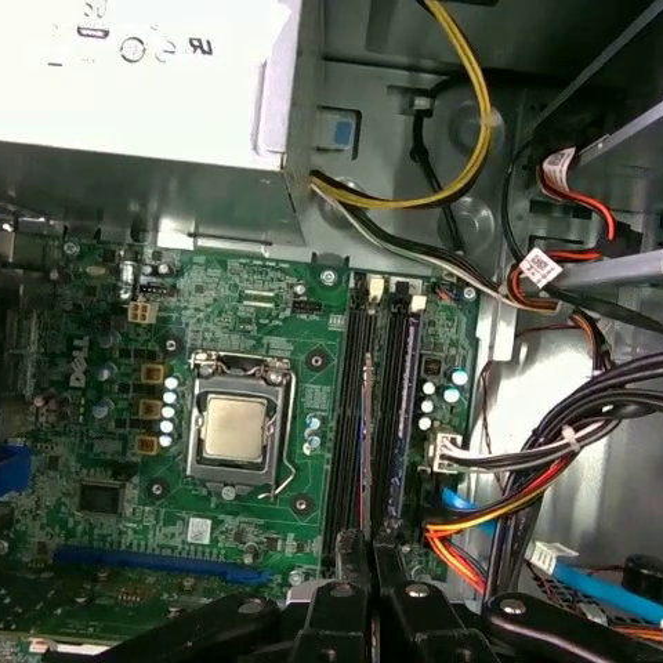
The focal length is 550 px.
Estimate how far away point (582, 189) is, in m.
0.248
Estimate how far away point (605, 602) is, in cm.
24.5
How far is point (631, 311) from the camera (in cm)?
21.8
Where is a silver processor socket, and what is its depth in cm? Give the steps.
Location: (238, 430)
Edges: (236, 486), (244, 355)
Size in the image = √((244 − 236)² + (486 − 355)²) = 131 px
Real size ≈ 6.7 cm
Distance from the camera = focal length × real size / size in the image = 550 × 6.7 / 131 = 28.1 cm
